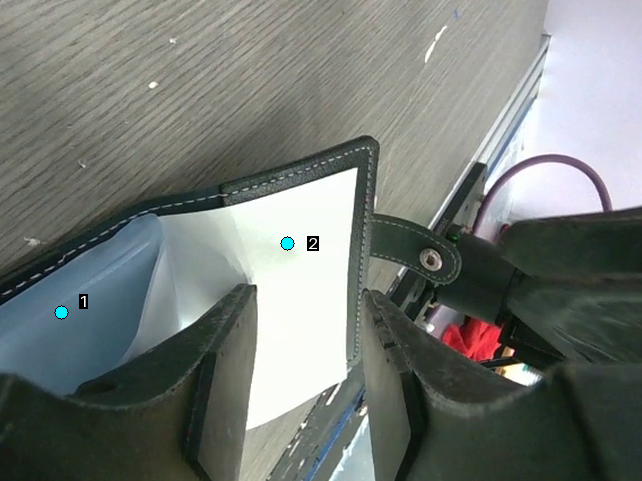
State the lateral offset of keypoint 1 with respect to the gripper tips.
left: 4.9 centimeters
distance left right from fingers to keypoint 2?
left: 0.6 centimeters
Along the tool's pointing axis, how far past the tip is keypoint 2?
1.4 centimeters
